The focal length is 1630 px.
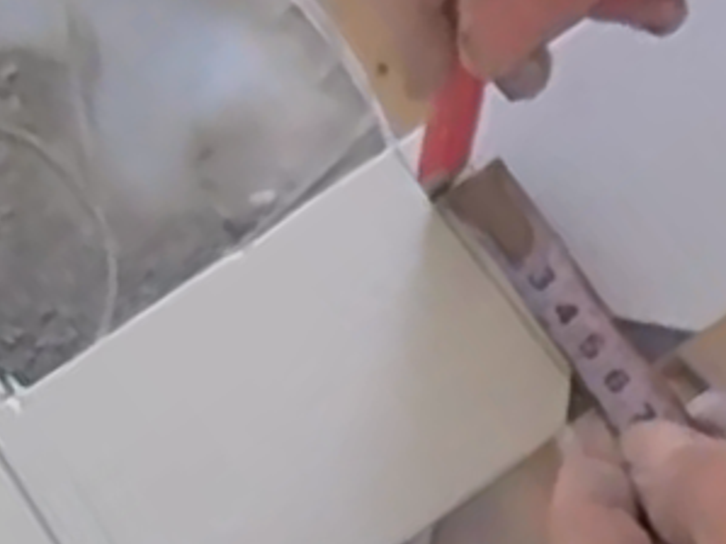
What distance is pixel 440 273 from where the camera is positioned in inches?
15.59

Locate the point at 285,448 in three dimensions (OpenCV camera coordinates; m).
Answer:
(-0.018, 0.041, 0.383)

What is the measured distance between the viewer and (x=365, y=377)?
38.7cm

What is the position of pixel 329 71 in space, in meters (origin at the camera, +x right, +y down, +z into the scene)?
(-0.009, -0.053, 0.428)

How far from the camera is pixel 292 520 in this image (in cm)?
37.8

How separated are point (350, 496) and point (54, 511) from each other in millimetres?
69

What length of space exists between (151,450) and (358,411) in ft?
0.16

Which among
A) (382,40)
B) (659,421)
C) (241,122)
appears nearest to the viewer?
(659,421)

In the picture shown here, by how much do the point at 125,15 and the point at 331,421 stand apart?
126mm

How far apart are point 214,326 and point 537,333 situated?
0.08 m

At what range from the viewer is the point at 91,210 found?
1.365 feet

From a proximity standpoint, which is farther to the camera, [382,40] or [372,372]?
[382,40]

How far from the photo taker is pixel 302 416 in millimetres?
385

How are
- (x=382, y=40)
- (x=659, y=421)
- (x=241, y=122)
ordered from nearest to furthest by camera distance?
(x=659, y=421)
(x=241, y=122)
(x=382, y=40)

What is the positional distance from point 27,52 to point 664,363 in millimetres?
183

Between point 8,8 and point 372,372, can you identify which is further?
point 8,8

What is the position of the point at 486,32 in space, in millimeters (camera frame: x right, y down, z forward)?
(25, -48, 327)

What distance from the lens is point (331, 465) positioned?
1.252 feet

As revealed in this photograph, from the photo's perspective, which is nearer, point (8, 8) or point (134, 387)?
point (134, 387)

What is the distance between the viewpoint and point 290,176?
42.0cm

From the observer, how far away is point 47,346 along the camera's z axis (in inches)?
15.95

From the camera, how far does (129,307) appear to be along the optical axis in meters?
0.41

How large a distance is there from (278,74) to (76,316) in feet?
0.27
